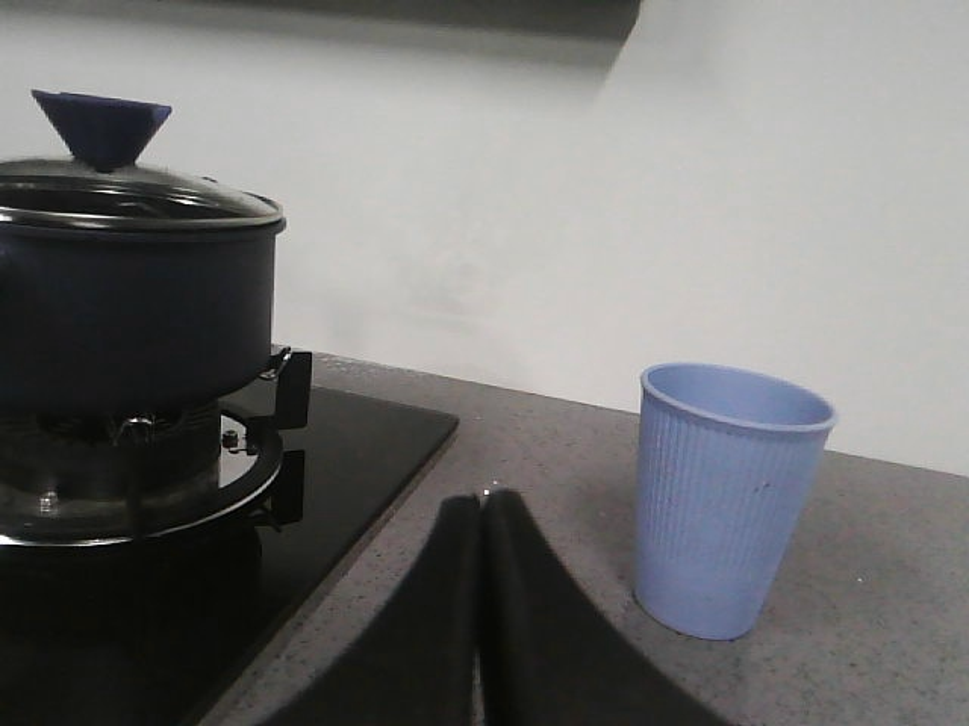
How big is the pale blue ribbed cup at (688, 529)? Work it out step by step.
Physical size ≈ 12.1 cm
Endpoints: (655, 617), (748, 371)
Size in the image = √((748 - 655)² + (617 - 371)²) = 263 px
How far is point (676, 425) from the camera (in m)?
0.299
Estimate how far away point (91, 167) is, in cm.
36.1
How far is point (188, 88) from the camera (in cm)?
62.6
